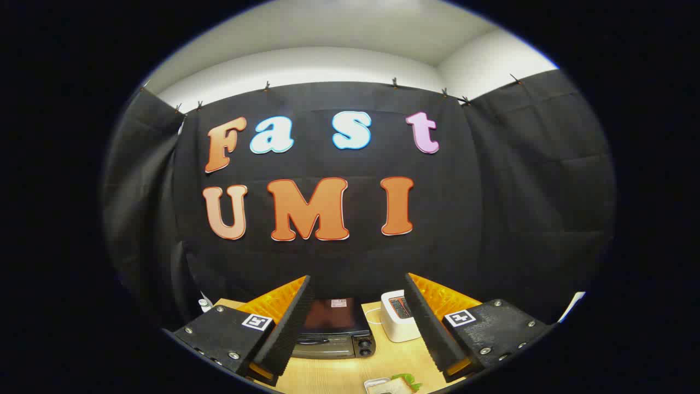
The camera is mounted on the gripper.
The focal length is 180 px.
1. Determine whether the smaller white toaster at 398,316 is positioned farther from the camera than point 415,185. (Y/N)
N.
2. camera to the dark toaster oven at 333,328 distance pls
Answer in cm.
33.0
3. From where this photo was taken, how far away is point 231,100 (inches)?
28.3
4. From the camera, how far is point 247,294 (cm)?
68.4
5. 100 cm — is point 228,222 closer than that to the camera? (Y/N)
Y.
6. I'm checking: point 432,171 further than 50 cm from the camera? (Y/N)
Y.
